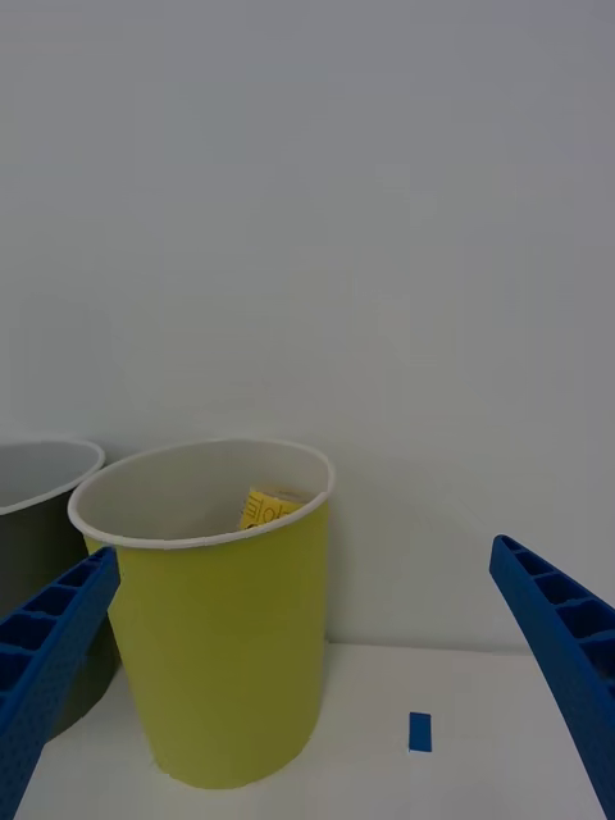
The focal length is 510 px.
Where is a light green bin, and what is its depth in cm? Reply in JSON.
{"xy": [219, 639], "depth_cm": 33.5}
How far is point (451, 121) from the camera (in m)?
0.377
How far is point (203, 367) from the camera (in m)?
0.469
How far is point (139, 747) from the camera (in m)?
0.425
